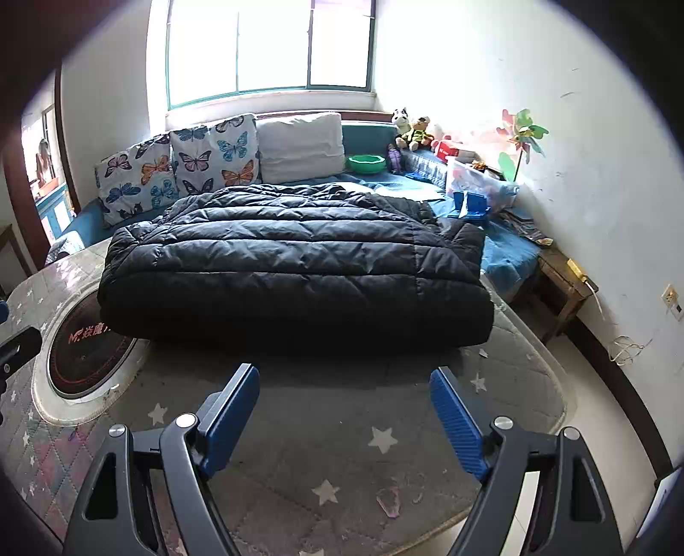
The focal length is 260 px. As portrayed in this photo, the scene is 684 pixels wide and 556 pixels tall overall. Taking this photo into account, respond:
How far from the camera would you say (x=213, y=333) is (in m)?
0.219

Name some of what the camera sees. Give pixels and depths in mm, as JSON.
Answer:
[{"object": "star-print quilted table cover", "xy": [385, 427], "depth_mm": 195}]

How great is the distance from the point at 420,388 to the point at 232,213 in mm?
272

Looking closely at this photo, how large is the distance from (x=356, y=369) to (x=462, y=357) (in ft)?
0.374

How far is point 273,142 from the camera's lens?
134.6cm

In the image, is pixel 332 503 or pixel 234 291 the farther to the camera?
pixel 234 291

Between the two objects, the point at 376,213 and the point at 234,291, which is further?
the point at 376,213

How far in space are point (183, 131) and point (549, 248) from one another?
2.095 meters

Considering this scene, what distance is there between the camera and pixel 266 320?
0.696ft

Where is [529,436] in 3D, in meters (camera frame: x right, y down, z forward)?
(0.063, 0.048, 0.060)

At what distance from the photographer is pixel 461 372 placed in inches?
9.28

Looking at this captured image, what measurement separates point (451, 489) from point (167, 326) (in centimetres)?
29.1

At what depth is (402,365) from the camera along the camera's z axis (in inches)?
9.70

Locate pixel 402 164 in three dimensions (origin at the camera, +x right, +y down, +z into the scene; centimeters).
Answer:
(45.4, -96.9, 177.2)

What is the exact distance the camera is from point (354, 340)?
22.5 cm

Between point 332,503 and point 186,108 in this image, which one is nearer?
point 332,503

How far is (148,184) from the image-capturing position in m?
1.128

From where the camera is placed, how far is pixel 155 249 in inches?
8.29
